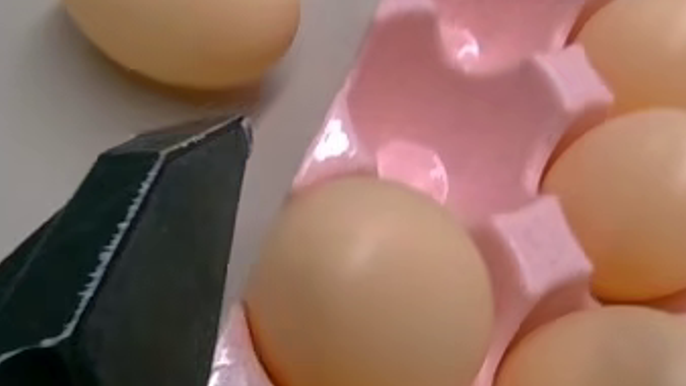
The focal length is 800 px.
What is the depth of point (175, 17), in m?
0.151
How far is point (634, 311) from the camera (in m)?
0.146
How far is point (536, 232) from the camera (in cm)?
15.4
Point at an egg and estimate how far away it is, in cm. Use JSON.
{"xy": [370, 303], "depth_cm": 12.1}
